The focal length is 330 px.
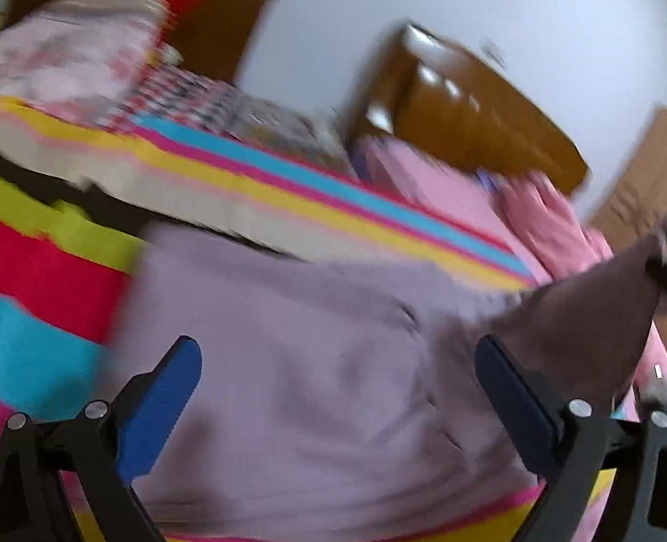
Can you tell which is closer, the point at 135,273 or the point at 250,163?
the point at 135,273

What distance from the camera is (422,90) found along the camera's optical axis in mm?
1280

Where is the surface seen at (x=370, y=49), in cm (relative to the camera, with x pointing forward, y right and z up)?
(126.0, 16.5, 98.8)

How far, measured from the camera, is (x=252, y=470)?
152mm

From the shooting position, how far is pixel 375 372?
23.5 centimetres

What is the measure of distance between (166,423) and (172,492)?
0.081 metres

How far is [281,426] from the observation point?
0.178 meters

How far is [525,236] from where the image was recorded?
43.95 inches

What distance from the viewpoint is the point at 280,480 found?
15.3 centimetres

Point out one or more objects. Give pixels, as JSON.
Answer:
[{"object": "striped sheet", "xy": [5, 270]}]

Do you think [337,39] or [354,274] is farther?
[337,39]

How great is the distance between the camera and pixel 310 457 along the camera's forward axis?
0.562 ft

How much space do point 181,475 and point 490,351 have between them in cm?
15.2

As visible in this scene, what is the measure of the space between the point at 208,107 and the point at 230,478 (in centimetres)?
111.8

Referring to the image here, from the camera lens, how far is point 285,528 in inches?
5.29

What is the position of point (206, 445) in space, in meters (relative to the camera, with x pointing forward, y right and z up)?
(0.151, -0.067, -0.093)

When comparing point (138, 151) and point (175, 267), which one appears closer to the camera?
point (175, 267)

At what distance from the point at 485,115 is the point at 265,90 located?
42.17 inches
